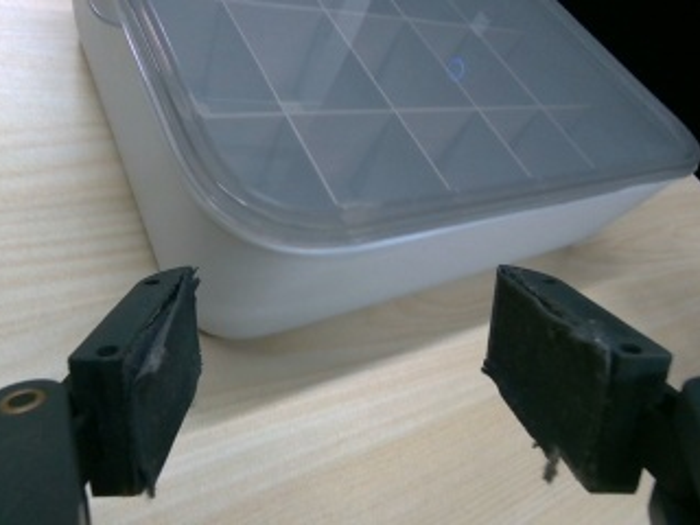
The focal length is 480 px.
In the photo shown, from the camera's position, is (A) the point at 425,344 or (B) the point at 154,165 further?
(A) the point at 425,344

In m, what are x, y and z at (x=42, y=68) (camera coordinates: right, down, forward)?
(-0.156, -0.099, 0.226)

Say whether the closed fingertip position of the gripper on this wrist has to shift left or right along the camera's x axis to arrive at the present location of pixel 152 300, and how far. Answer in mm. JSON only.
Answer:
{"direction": "left", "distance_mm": 34}

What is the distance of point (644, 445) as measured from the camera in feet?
0.236

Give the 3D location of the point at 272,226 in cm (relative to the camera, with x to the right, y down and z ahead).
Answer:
(-2.2, -1.0, 13.0)

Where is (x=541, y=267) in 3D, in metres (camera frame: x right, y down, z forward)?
(0.124, 0.004, 0.322)

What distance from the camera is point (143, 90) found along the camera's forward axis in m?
0.140

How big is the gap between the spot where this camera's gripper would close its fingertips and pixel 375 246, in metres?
0.038

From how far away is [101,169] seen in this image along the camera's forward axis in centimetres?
21.0

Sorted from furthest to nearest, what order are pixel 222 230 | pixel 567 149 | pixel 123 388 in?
pixel 567 149, pixel 222 230, pixel 123 388

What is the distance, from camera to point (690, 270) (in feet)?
1.325

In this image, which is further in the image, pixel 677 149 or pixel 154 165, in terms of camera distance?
pixel 677 149

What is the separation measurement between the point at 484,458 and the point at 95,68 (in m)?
0.265

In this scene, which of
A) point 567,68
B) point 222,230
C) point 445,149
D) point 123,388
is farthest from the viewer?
point 567,68

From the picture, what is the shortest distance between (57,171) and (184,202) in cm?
10.1

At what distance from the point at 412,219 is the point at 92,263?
0.423 ft

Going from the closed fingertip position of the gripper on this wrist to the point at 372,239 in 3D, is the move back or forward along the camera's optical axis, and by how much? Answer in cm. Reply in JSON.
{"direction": "forward", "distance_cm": 3.4}

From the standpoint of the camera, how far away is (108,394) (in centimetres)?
6.2

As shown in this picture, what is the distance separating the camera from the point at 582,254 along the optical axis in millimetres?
352

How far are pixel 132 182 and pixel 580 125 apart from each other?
0.795 feet

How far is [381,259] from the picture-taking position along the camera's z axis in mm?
172

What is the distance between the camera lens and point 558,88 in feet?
0.982

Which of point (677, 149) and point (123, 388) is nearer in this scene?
point (123, 388)

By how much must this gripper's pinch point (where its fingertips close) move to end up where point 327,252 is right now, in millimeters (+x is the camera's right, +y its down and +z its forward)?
(-7, -9, 24)

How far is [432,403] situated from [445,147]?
0.397 feet

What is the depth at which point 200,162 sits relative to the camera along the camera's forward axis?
0.130 metres

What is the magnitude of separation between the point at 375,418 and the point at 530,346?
13.4cm
